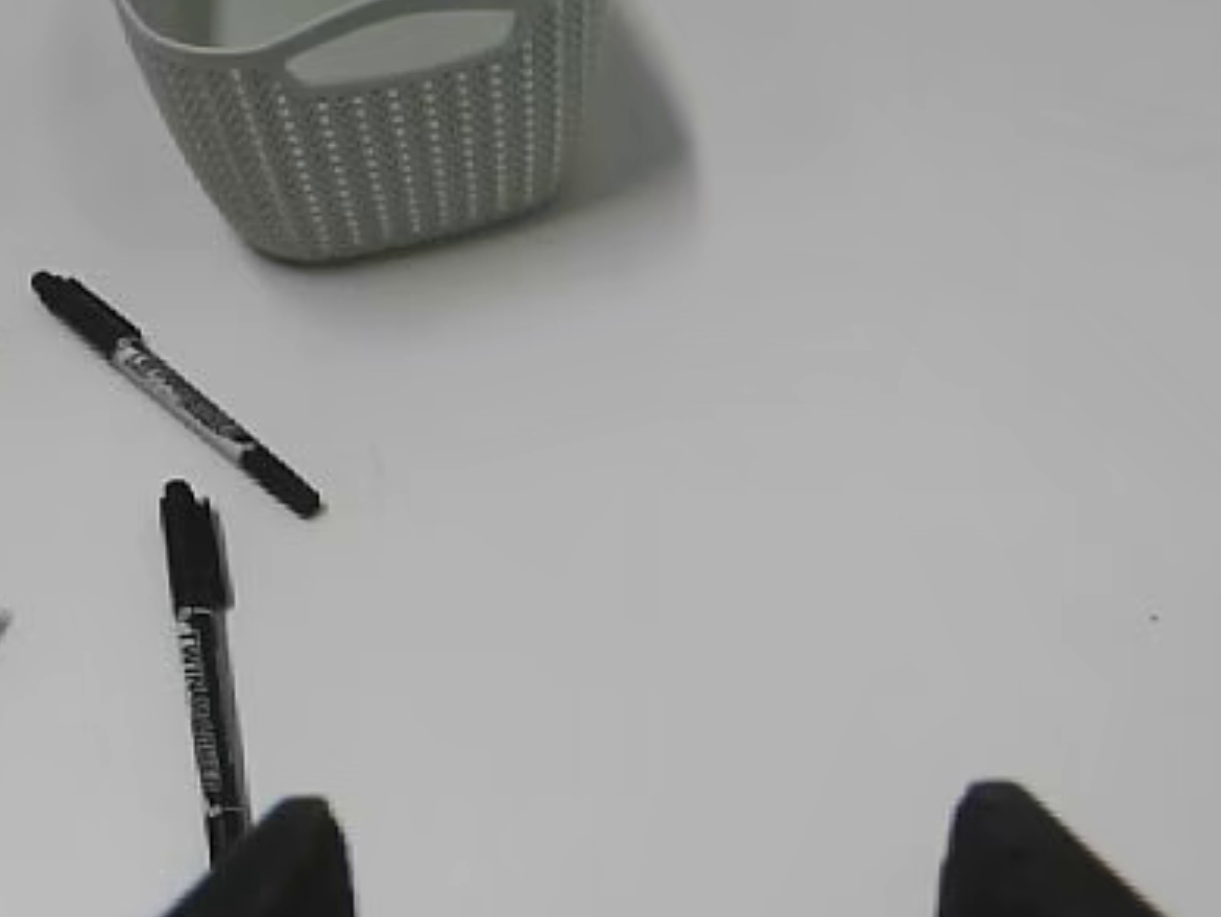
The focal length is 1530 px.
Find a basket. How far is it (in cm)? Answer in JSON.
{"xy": [364, 64], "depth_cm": 48.9}
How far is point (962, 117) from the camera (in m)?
0.553
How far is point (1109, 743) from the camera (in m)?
0.397
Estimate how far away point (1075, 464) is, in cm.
45.5
